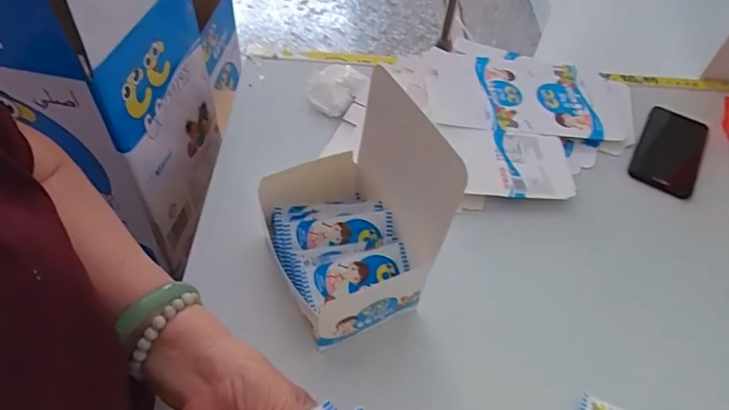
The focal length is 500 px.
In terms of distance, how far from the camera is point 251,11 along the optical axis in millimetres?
2015

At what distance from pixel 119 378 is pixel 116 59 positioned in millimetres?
324

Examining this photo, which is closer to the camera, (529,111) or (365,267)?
(365,267)

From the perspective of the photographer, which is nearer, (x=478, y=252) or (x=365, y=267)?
(x=365, y=267)

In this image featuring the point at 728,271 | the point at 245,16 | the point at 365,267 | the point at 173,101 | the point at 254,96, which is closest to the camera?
the point at 365,267

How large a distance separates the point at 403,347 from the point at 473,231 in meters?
0.18

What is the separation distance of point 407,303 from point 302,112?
1.044ft

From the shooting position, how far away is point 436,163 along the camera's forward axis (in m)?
0.38

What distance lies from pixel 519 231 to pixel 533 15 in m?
1.72

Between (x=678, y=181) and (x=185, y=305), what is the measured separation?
57.9 centimetres

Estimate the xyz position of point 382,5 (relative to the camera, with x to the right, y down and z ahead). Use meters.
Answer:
(0.077, -0.874, 2.179)

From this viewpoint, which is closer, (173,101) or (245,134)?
(173,101)

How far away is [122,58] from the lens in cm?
49.7

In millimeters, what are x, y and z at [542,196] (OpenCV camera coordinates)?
(204, -10, 569)

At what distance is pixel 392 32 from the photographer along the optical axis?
2.01 metres

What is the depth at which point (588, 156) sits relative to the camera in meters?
0.63

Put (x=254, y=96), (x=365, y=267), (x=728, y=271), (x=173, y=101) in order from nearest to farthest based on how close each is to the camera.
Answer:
(x=365, y=267) < (x=728, y=271) < (x=173, y=101) < (x=254, y=96)

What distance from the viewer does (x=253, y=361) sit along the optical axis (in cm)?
36.1

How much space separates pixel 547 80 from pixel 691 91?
242mm

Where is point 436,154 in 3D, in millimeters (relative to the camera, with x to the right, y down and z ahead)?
(54, -38, 375)

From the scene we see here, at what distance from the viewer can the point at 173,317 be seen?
362 mm

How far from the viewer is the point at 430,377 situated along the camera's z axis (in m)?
0.62

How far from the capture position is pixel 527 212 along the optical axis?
1.854 feet
